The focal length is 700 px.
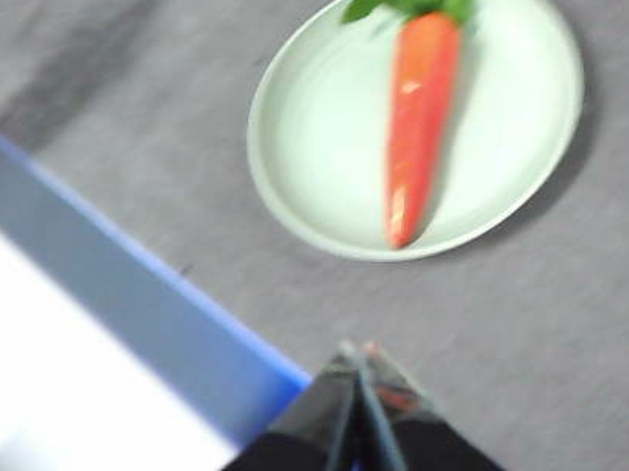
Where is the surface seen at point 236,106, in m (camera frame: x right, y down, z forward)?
(-0.054, -0.089, 0.492)

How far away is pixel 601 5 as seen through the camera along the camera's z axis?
1.403ft

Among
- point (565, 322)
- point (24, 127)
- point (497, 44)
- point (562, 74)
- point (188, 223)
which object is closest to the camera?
point (565, 322)

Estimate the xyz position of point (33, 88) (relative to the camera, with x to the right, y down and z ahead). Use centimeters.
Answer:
(-21.8, -11.5, 56.4)

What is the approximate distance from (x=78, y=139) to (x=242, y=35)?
142 millimetres

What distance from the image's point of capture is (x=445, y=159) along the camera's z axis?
41.9cm

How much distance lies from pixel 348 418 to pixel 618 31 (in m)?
0.386

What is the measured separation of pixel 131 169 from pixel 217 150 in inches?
2.54

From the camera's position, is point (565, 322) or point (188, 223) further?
point (188, 223)

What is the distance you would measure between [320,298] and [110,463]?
0.502 ft

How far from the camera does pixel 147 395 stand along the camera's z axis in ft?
1.396

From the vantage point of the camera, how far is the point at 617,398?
337 mm

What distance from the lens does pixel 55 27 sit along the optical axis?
23.06 inches

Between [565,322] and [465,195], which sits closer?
[565,322]

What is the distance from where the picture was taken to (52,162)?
0.525m

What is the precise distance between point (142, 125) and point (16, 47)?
161 mm

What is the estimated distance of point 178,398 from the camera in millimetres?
418

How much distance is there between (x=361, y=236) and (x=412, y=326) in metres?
0.061

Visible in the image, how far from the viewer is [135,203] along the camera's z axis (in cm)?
48.5

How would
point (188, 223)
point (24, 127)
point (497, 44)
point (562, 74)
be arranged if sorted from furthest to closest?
point (24, 127), point (188, 223), point (497, 44), point (562, 74)

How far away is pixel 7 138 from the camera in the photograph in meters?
0.551

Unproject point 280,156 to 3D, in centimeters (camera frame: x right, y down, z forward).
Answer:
(-2.2, -5.1, 45.8)

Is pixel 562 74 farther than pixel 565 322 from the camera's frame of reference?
Yes
